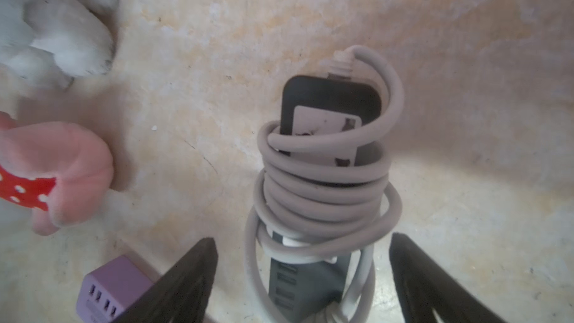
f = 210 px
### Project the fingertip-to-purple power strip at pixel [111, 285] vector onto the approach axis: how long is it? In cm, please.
6.3

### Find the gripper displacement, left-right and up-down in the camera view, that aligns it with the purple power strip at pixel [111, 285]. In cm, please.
left: 19.2 and down: 13.3

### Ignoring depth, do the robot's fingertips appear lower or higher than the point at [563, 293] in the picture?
higher

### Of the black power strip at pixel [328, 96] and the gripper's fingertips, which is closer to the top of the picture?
the black power strip at pixel [328, 96]

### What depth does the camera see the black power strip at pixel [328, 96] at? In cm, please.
9.8

